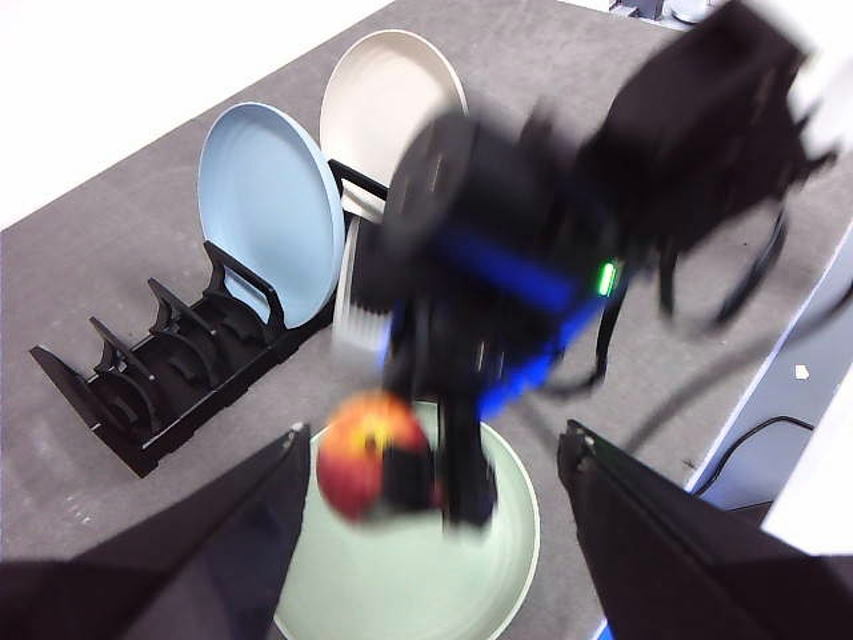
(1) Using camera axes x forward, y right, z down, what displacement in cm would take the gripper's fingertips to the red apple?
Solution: (11.8, -2.5, 1.5)
